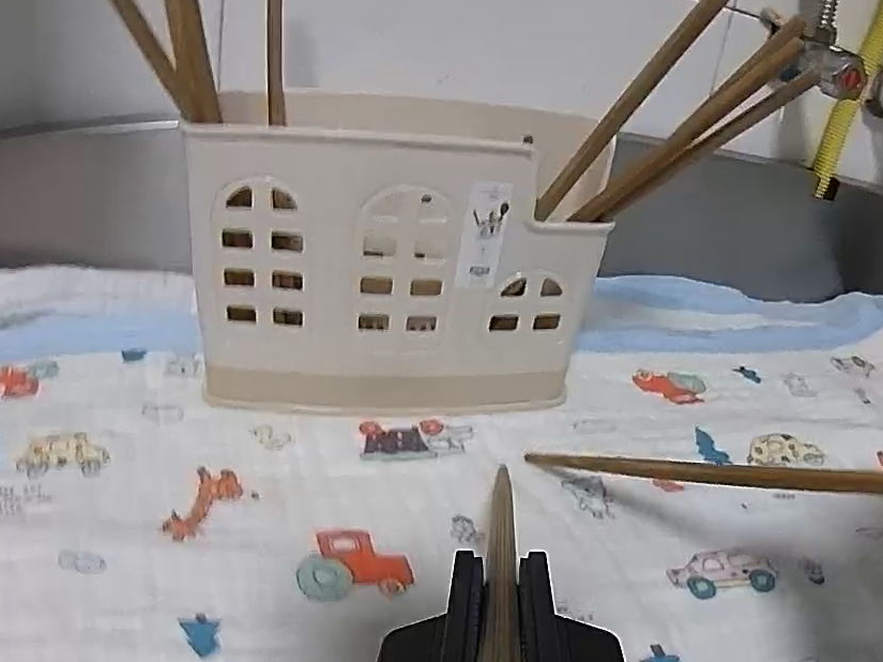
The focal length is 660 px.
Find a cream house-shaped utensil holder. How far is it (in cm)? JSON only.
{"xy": [374, 265], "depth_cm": 27.6}
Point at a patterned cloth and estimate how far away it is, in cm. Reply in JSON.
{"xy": [11, 584], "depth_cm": 20.4}
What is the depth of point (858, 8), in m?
0.395
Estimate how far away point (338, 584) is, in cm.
24.5
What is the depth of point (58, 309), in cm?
32.5
